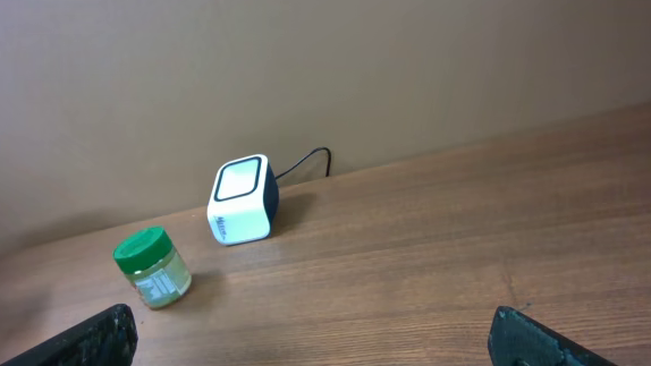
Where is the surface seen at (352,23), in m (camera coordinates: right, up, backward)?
(0.038, 0.233, -0.539)

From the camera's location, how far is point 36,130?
684 mm

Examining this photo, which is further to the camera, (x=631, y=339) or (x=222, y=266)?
(x=222, y=266)

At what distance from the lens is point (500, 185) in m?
0.466

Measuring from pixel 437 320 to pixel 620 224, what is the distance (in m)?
0.199

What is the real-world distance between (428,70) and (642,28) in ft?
0.905

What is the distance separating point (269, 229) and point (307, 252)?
0.273 ft

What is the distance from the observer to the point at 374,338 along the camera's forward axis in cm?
31.4

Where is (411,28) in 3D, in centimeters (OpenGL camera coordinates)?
(12.2, 22.1, -53.4)

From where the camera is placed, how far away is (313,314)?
0.360 metres

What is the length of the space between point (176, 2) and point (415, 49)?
0.368m

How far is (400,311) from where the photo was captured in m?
0.333

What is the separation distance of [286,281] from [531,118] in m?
0.445

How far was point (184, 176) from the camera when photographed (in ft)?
2.276

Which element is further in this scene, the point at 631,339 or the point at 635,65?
the point at 635,65

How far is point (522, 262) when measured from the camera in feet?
1.127

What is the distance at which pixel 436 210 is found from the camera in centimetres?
46.0

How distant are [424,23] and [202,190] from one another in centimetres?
48.3

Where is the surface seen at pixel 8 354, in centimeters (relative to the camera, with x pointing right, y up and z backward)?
(-41.5, -22.4, -46.0)

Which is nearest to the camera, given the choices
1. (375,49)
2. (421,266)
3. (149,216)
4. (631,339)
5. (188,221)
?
(631,339)

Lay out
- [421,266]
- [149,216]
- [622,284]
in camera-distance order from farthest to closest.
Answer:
[149,216], [421,266], [622,284]

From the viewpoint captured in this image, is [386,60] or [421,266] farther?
[386,60]

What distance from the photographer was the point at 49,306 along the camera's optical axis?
0.538m
